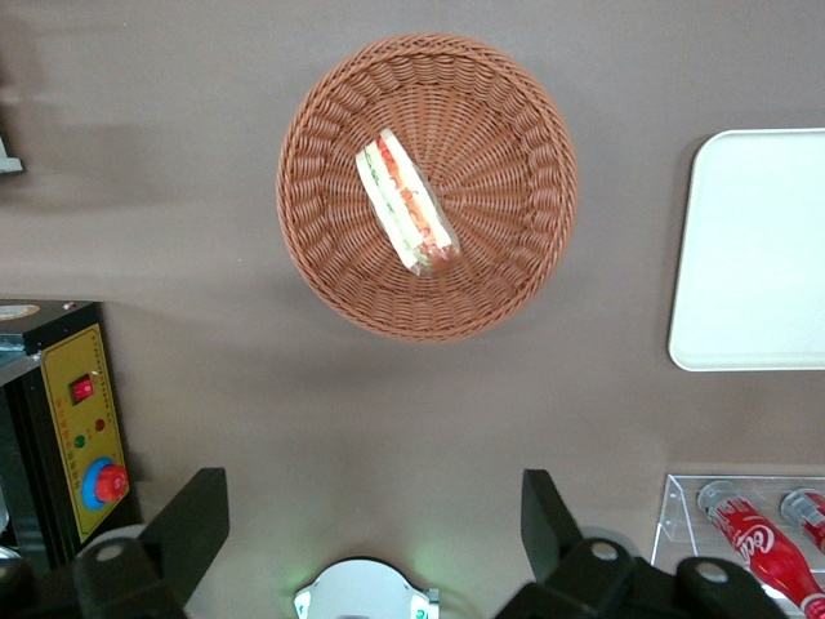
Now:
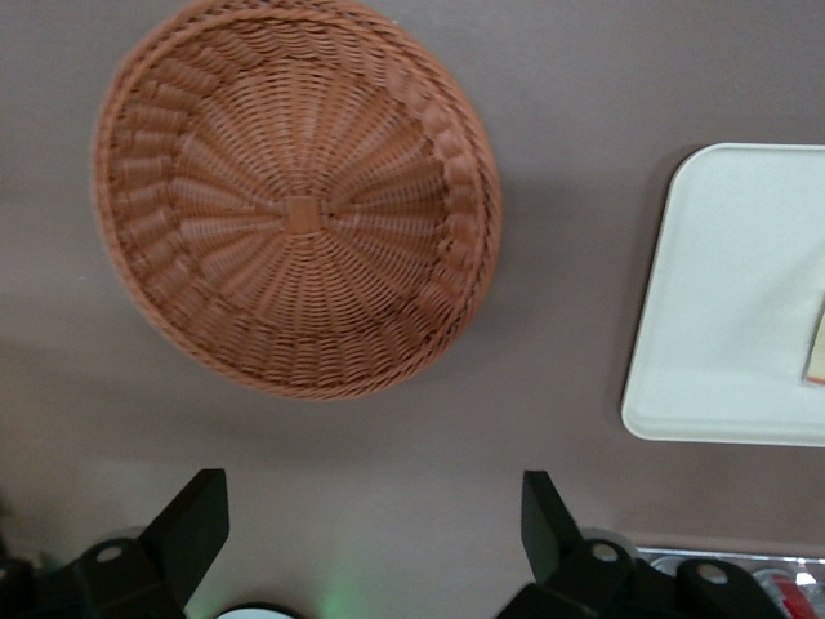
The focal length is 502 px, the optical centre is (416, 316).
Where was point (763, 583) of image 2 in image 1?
[798, 501]
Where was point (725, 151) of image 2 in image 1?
[732, 136]
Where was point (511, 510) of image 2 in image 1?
[581, 447]
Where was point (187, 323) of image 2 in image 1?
[334, 284]
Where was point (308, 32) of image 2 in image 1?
[440, 63]
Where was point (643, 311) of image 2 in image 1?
[681, 263]
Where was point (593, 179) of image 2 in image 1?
[637, 162]
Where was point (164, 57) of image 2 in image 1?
[340, 83]
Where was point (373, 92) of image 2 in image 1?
[477, 105]
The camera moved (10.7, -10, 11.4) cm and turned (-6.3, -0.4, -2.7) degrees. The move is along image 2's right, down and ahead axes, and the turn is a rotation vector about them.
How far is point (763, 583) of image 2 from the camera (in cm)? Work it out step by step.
Same point in image 1: (798, 501)
Lens distortion: small
Without the rotation = (798, 501) rotated by (6.3, 0.4, 2.7) degrees = (782, 458)
Disparity in y = 458 - 583 = -125 px
Pixels from centre = 458 - 316 = 142 px
Depth = (focal length * move down - pixels from centre * move ahead) / disparity = (502 * (-10) - 142 * 11.4) / (-125) = (-5020 - 1618.8) / (-125) = -6638.8 / (-125) = 53.1 cm
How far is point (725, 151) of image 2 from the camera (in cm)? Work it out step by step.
Same point in image 1: (732, 136)
Lens distortion: small
Without the rotation = (732, 136) rotated by (6.3, 0.4, 2.7) degrees = (761, 86)
Disparity in y = 86 - 151 = -65 px
Pixels from centre = 86 - 316 = -230 px
Depth = (focal length * move down - pixels from centre * move ahead) / disparity = (502 * (-10) - (-230) * 11.4) / (-65) = (-5020 - (-2622)) / (-65) = -2398 / (-65) = 36.9 cm
